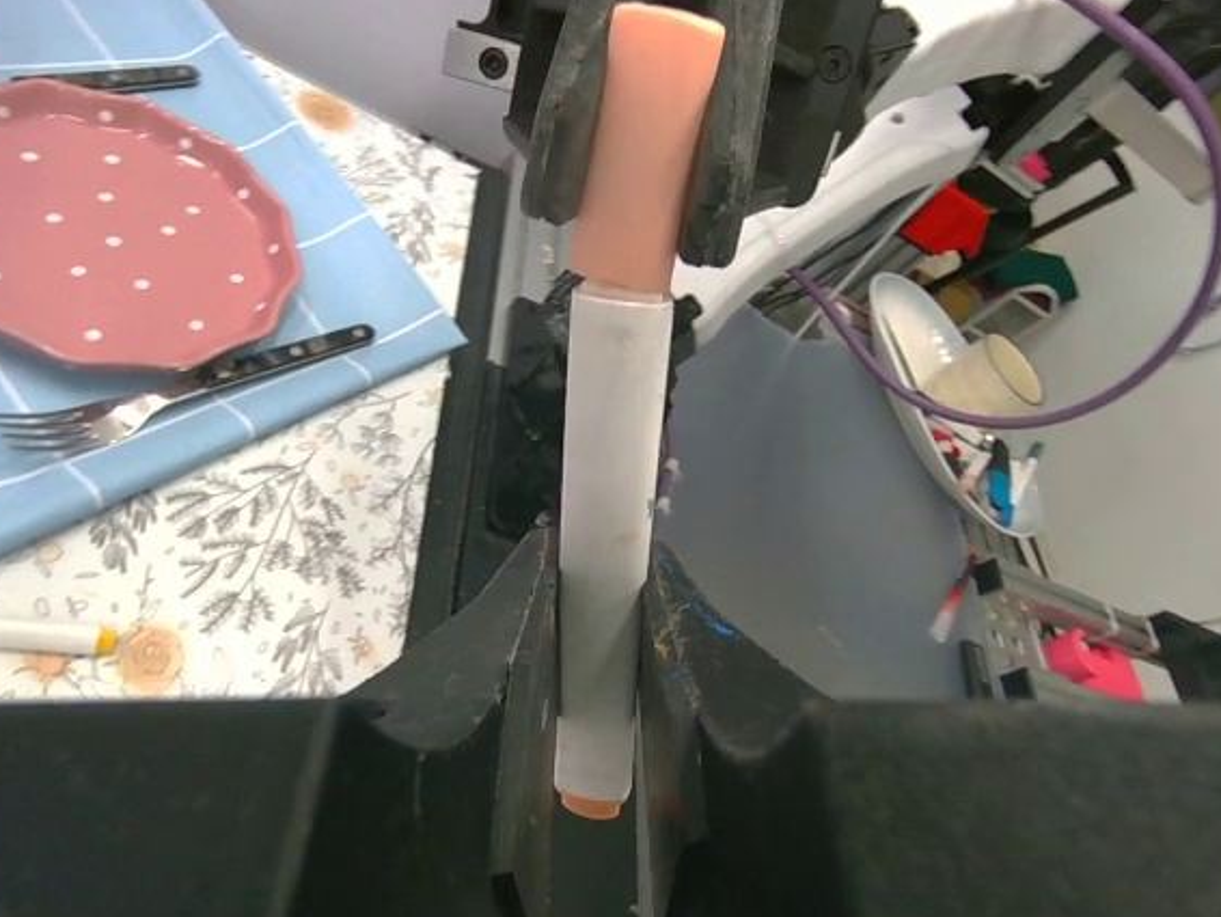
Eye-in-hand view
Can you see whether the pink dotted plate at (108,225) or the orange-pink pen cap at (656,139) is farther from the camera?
The pink dotted plate is farther.
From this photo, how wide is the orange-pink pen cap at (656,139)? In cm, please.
Looks like 1.1 cm.
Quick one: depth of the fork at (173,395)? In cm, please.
Somewhere near 43.3 cm.
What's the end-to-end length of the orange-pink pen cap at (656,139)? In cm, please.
3.1 cm.
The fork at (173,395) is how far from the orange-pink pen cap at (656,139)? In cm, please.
Straight line: 41.1 cm.
